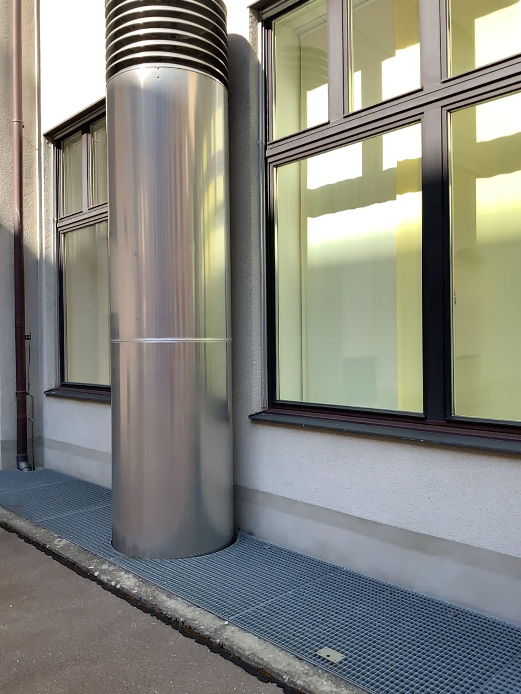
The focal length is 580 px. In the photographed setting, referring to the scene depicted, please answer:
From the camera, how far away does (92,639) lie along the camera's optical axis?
2637 mm

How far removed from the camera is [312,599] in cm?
294

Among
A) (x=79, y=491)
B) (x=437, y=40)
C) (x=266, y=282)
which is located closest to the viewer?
(x=437, y=40)

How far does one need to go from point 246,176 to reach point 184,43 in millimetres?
915

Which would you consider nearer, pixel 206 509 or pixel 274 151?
pixel 206 509

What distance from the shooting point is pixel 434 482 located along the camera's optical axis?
3002 mm

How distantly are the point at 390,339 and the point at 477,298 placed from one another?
0.65 m

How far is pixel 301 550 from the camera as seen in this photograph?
143 inches

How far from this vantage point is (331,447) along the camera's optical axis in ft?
11.5

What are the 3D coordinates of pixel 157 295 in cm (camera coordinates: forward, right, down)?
(352, -63, -30)

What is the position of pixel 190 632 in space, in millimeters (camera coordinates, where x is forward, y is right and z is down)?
(2670, -329, 1317)

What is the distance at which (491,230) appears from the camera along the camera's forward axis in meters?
3.36

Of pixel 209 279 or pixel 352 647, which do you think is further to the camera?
pixel 209 279

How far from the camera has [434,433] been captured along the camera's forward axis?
3062 mm

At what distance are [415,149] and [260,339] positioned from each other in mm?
1588

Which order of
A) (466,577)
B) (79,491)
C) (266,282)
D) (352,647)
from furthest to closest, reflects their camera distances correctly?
(79,491) > (266,282) > (466,577) > (352,647)

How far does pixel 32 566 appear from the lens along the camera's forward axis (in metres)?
3.47

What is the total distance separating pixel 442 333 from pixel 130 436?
1.91 meters

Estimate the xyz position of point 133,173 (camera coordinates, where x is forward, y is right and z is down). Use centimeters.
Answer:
(349, -77, -103)

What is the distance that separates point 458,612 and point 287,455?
137 centimetres

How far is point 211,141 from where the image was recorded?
3.80 m

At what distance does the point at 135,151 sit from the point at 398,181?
5.46 ft

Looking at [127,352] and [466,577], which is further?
[127,352]
